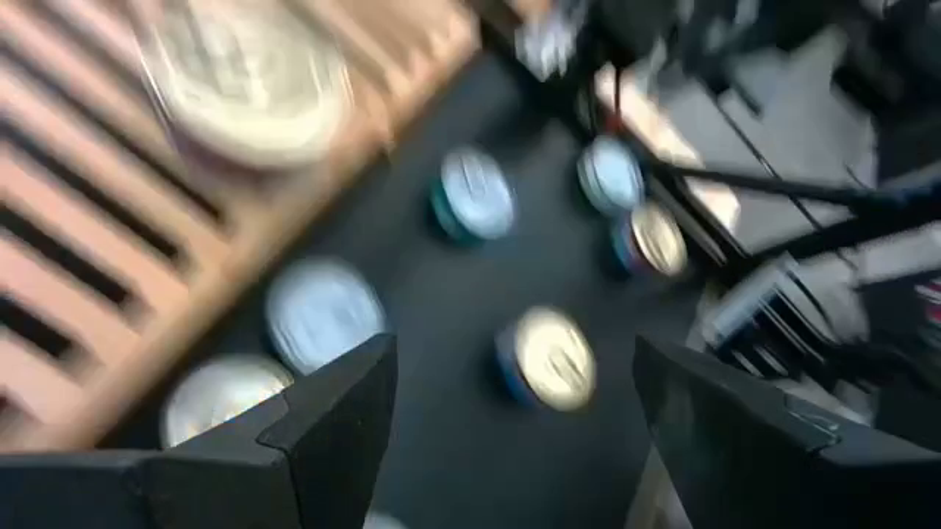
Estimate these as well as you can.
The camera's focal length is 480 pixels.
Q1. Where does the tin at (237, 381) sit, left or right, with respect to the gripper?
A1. Left.

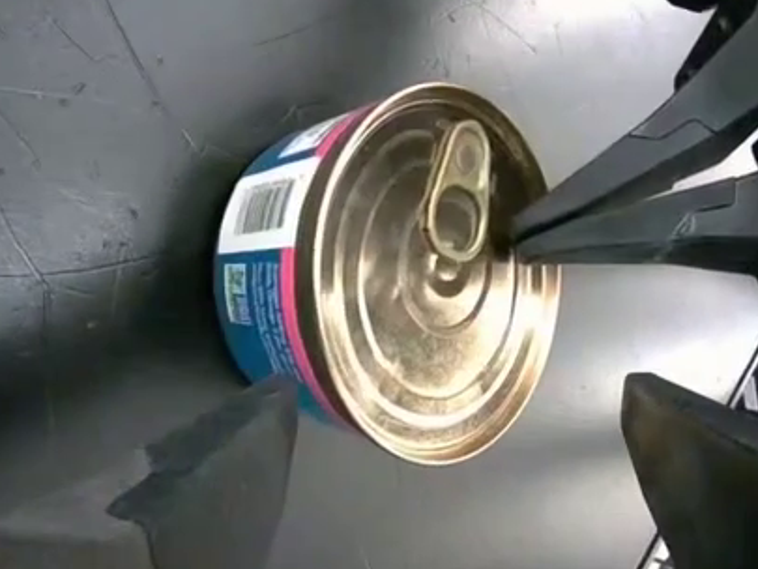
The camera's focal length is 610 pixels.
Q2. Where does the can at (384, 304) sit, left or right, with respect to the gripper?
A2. Left.

